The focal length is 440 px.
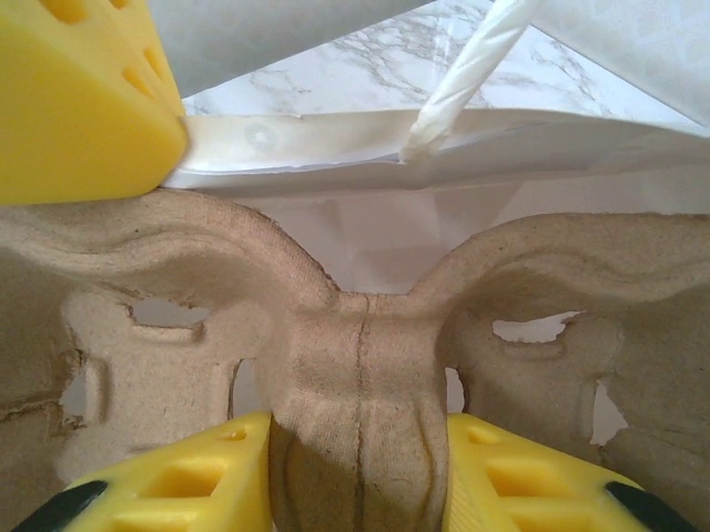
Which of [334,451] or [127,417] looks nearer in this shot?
[334,451]

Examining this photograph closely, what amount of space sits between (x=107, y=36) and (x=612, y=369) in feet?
0.408

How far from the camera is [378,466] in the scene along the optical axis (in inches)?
3.23

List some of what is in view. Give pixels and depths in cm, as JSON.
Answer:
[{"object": "brown pulp cup carrier", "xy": [355, 333], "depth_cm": 8.5}]

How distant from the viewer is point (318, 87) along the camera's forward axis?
0.535 m

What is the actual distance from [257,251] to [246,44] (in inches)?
23.54

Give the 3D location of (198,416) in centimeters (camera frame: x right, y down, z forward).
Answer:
(-3.6, 3.4, 9.9)

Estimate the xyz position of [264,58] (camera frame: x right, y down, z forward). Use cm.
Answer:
(-12.7, -29.7, 61.0)

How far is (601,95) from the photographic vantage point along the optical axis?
0.522 m

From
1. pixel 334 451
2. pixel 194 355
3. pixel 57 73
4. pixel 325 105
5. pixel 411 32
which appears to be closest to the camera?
pixel 57 73

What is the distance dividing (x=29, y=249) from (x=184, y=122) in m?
0.038

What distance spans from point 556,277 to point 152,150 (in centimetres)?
7.9

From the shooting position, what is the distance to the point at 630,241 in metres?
0.084

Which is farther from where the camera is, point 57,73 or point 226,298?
point 226,298

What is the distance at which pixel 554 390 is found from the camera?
0.327 ft

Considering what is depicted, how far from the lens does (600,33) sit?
1.840 feet

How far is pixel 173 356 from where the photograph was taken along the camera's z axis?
103 mm

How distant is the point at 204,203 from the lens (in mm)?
81
